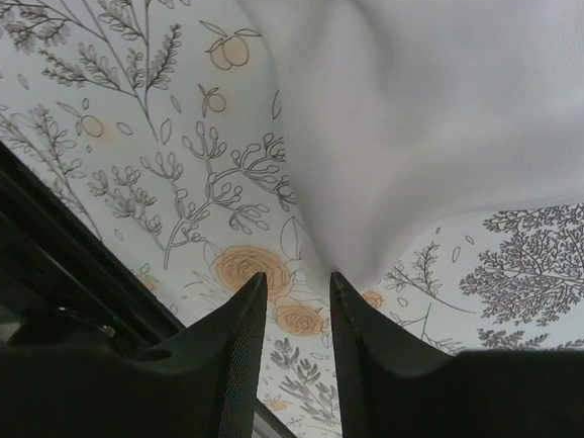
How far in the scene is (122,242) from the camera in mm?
201

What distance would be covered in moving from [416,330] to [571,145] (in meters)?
0.119

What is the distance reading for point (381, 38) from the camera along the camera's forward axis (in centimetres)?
11.9

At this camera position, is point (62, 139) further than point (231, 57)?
Yes

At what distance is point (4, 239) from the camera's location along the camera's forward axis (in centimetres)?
21.1

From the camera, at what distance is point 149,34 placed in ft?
0.436

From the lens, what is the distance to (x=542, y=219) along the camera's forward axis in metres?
0.153

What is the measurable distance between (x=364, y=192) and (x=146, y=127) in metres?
0.089

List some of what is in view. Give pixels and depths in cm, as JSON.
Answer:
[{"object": "shirt", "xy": [429, 108], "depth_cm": 13.1}]

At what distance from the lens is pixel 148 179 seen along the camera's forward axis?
0.172 meters

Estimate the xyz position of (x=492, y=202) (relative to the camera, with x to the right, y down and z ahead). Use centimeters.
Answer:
(7.6, -0.6, 14.8)

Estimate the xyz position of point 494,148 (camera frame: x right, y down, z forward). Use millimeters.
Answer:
(70, -24, 135)

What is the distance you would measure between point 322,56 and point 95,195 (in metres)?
0.123

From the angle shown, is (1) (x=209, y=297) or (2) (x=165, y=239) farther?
(1) (x=209, y=297)

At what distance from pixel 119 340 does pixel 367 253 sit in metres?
0.160

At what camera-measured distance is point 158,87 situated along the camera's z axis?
0.474 ft

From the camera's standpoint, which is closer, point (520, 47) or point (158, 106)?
point (520, 47)

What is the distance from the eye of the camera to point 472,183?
144 millimetres
